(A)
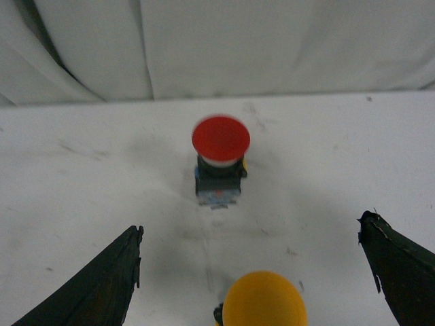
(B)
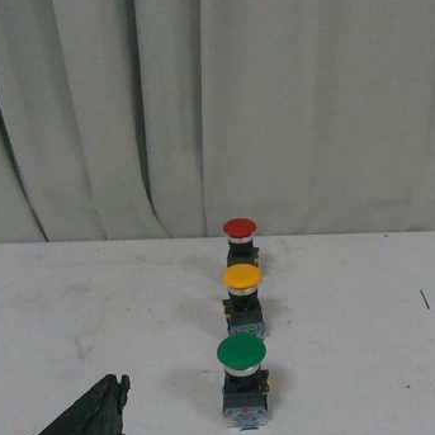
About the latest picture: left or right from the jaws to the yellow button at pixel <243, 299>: left
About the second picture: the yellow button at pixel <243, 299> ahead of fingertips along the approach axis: 33cm
